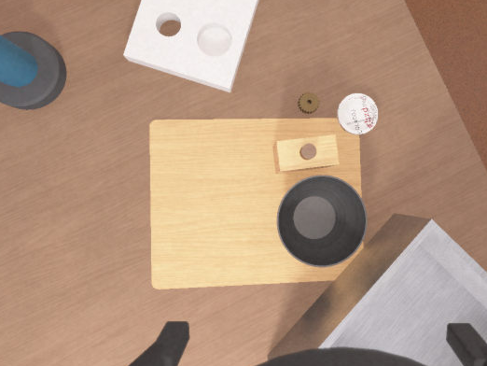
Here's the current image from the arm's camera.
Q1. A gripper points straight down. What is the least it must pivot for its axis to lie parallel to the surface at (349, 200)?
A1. 24 deg.

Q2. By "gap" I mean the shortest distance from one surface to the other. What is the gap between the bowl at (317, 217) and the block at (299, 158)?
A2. 0.009 meters.

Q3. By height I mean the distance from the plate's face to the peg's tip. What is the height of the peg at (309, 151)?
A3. 0.013 meters.

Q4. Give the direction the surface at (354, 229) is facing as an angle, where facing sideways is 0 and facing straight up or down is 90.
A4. 22 deg.

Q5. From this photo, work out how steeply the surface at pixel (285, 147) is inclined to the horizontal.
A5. 0 deg.

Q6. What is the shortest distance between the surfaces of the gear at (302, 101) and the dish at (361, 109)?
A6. 0.026 meters.

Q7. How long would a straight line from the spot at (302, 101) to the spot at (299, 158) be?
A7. 0.092 meters.

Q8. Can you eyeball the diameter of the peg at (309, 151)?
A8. 0.017 meters.

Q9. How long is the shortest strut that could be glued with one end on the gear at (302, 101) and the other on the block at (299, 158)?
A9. 0.037 meters.

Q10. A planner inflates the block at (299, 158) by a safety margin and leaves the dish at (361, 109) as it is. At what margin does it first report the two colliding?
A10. 0.028 meters.

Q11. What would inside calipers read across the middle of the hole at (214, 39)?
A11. 0.043 meters.

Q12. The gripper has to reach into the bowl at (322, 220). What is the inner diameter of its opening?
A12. 0.102 meters.

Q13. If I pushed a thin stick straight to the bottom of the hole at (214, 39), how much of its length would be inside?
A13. 0.014 meters.

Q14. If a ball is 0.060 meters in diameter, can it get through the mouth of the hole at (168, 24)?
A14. No.

